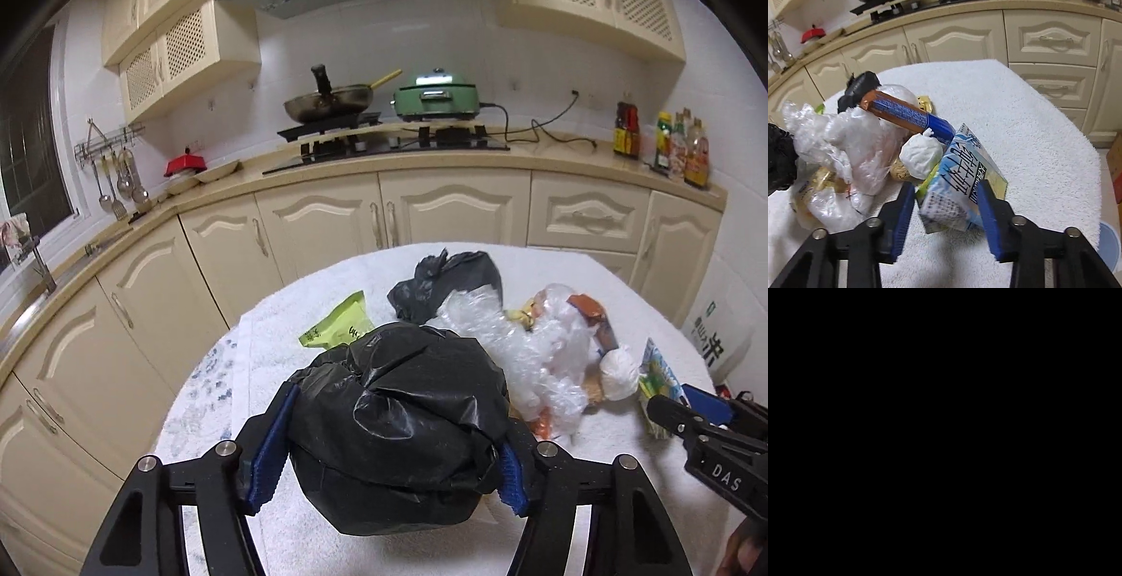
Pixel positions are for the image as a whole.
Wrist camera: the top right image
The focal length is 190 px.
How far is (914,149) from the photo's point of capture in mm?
139

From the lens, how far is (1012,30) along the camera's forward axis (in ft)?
1.813

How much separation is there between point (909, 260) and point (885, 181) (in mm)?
80

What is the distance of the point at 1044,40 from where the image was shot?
540 millimetres

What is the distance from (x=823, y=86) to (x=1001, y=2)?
1078 millimetres

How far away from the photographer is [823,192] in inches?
5.78

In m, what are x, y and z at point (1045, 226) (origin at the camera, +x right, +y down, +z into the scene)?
(0.075, 0.062, 0.118)

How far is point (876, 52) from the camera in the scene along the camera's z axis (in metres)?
0.742

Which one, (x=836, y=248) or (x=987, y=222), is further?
(x=987, y=222)

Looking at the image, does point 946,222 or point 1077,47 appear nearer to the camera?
point 946,222

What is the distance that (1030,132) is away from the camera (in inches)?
7.01

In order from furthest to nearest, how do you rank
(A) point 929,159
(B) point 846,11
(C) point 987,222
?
(B) point 846,11, (A) point 929,159, (C) point 987,222

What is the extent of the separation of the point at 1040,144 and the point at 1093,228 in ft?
0.316

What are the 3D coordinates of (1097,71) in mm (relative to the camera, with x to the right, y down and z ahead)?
(627, -288, 540)

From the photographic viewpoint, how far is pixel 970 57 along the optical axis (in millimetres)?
683

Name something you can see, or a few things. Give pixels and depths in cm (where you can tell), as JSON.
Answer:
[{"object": "pale blue printed carton", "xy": [961, 181], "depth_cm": 11.3}, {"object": "blue bucket", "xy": [1110, 245]}, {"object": "brown-and-blue wrapper", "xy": [906, 114], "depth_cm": 15.0}]

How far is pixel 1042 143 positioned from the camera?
16.6 cm

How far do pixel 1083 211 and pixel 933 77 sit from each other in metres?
0.292
